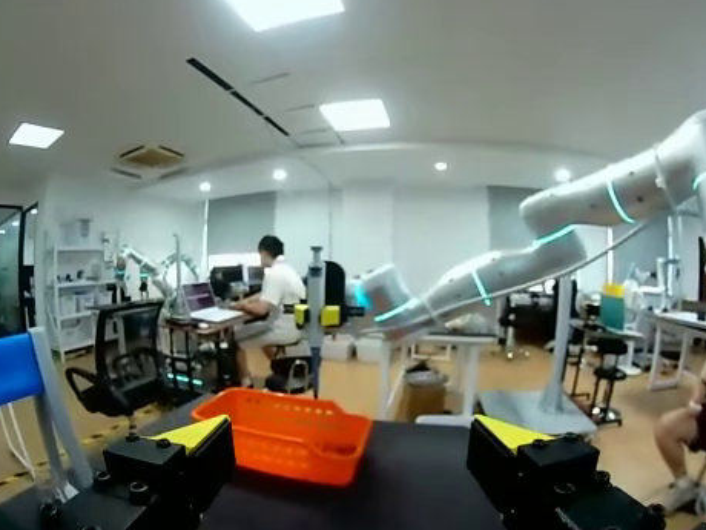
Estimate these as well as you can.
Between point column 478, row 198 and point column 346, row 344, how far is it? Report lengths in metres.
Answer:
3.276 metres.
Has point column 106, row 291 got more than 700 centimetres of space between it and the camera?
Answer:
No.
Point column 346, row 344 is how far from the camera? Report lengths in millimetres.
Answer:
3639 millimetres.
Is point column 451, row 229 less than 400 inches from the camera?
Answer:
Yes.
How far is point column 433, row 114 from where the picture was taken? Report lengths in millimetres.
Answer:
2962 millimetres.
